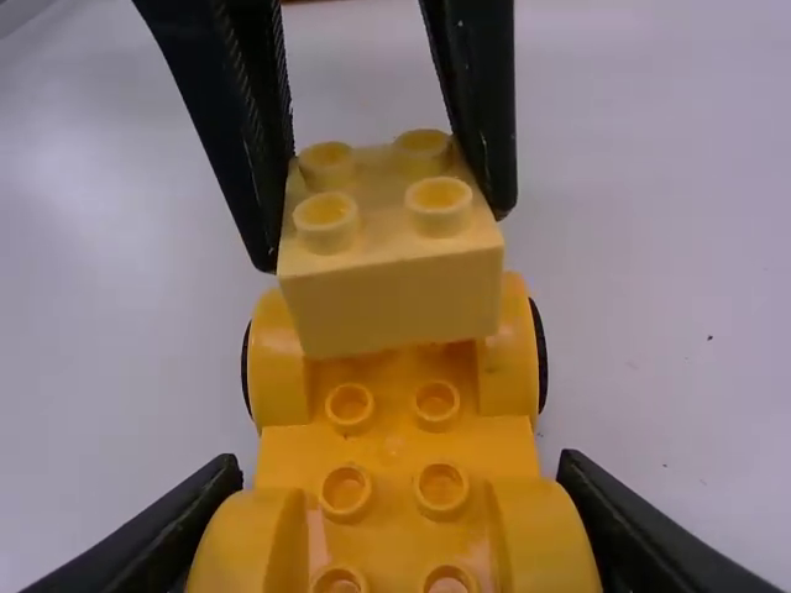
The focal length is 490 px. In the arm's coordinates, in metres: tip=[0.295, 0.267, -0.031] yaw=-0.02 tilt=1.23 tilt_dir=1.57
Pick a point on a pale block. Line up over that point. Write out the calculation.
Pale block: pixel (389, 290)
Where the gripper would land: (400, 479)
Offset right in the picture ≈ 0.000 m
Offset up in the picture ≈ 0.013 m
Picture right, in the arm's axes = (cos(yaw), sin(yaw)) = (cos(-0.02), sin(-0.02)) = (1.000, -0.020)
Picture up, in the arm's axes = (-sin(yaw), cos(yaw)) = (0.020, 1.000)
Move = offset right × picture right + offset up × picture up = 0.000 × (1.000, -0.020) + 0.013 × (0.020, 1.000) = (0.000, 0.013) m
Target = tip + move = (0.295, 0.267) + (0.000, 0.013) = (0.295, 0.280) m
Length of the move = √(0.000² + 0.013²) = 0.013 m
Lined up to begin with (within 0.02 m)? 0.013 < 0.02, so yes
